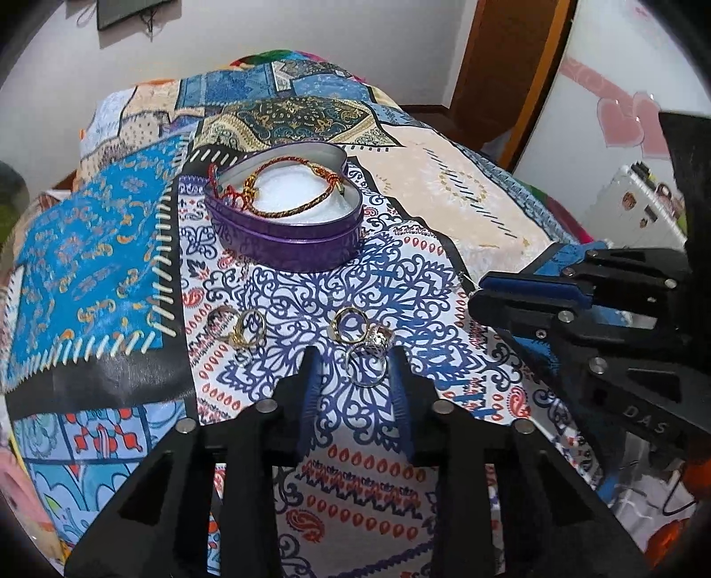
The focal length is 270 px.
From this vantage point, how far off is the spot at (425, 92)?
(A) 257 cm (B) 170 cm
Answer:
B
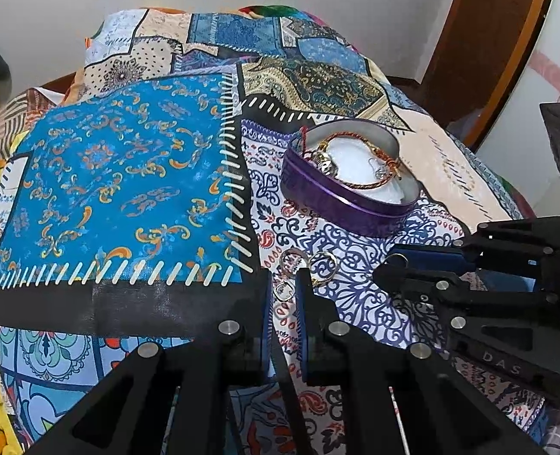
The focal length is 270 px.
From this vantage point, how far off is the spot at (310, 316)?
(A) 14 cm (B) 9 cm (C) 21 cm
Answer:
B
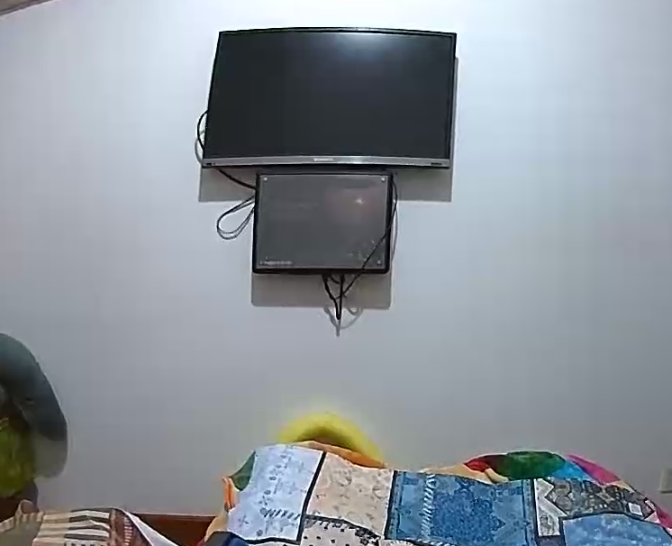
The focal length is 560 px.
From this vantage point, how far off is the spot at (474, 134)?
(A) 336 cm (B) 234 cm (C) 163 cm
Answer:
C
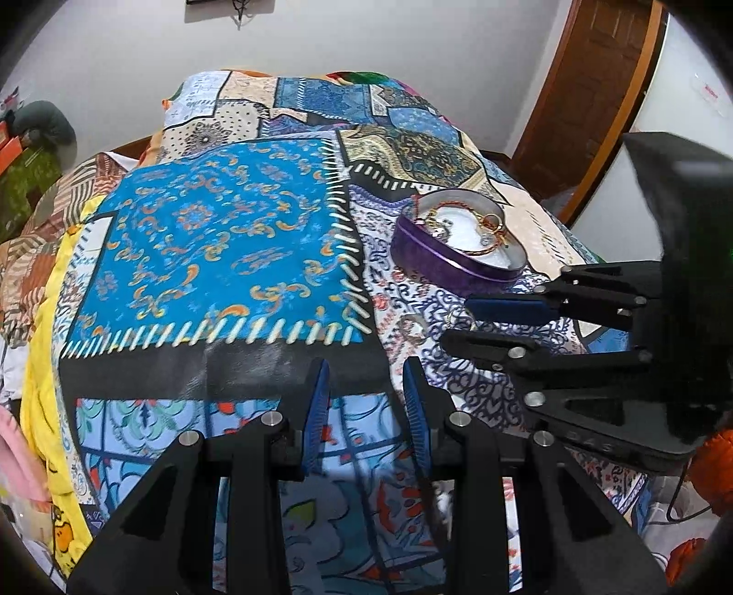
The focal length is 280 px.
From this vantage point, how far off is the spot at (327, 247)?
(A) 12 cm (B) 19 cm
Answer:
B
